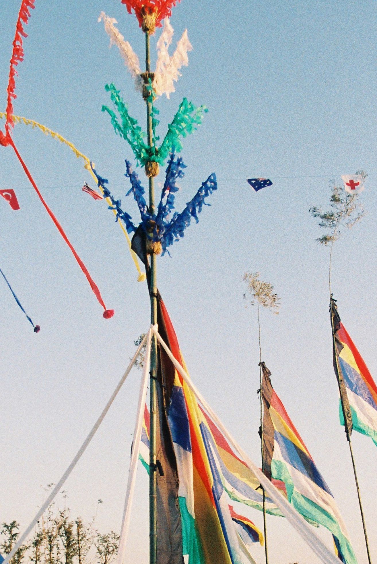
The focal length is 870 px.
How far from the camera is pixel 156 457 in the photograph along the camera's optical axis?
21.0 feet

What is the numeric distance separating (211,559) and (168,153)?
307 cm

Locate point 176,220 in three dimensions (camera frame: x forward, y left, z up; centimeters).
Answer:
(670, 9, 45)

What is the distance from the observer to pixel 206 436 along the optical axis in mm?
6578

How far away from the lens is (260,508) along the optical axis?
12.5 m

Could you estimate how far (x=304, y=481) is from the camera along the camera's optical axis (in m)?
12.9

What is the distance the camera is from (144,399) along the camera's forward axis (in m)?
6.18

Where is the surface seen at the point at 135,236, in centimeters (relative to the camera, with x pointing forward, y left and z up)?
(676, 41, 33)

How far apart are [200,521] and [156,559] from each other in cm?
50

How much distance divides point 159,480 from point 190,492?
262mm

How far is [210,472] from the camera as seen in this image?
642 centimetres

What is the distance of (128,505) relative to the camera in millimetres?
5688

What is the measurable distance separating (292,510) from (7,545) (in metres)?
20.6

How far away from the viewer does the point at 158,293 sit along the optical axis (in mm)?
6628

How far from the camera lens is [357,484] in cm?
1399

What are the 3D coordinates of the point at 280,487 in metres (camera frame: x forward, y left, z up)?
(12.80, -1.37, -3.06)
